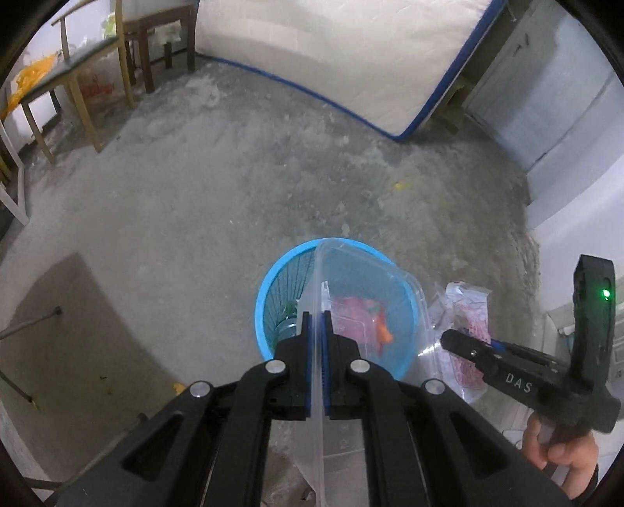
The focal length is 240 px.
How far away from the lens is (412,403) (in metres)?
0.067

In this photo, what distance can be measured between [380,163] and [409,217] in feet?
0.761

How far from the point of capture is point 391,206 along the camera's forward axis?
0.719 meters

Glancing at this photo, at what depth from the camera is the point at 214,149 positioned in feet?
2.154

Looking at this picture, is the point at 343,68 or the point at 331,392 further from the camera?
the point at 343,68

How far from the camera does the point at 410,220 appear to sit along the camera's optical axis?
71.7 centimetres

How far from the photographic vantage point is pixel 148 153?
1.970 feet

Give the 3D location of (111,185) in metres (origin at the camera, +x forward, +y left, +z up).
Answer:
(0.527, 0.626, 0.242)

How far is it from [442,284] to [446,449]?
70.9 centimetres

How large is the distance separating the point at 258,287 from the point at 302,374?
0.461 meters

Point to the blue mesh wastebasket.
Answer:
(269, 288)

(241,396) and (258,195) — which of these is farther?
(258,195)

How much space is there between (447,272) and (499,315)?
1.029 ft

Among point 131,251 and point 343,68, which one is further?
point 343,68

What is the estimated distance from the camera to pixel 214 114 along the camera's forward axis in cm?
72.5

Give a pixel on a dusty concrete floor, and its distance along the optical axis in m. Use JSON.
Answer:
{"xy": [234, 176], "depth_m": 0.630}

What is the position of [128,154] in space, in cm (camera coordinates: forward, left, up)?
(58.2, 62.9, 37.3)

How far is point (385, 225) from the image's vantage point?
68.0 centimetres

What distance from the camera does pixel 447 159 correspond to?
95.6 cm
